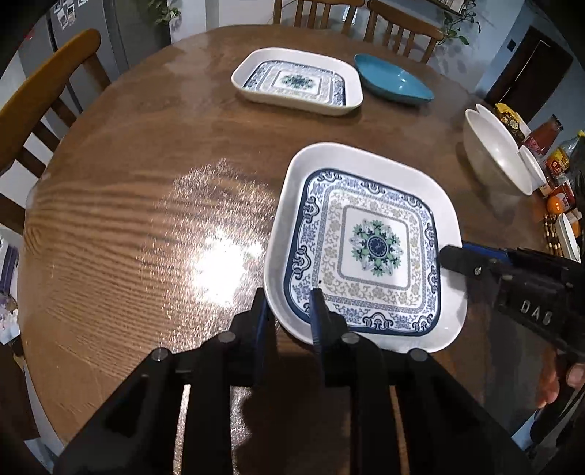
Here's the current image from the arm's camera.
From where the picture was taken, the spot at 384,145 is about 19.7 centimeters away.
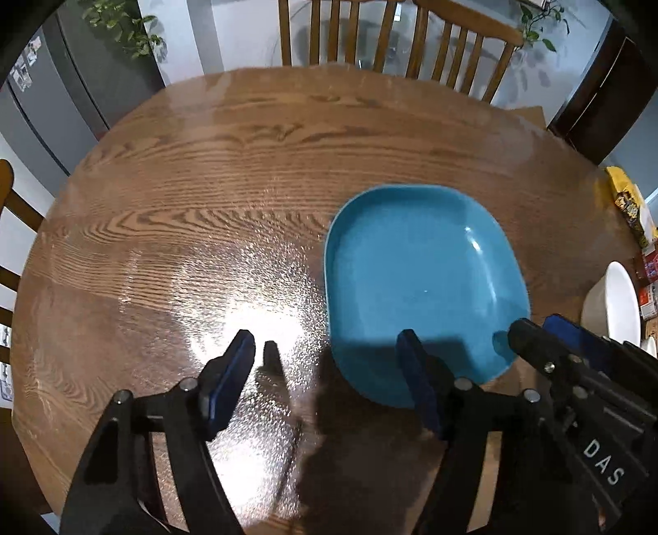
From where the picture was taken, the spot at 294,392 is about 12.5 centimeters away.
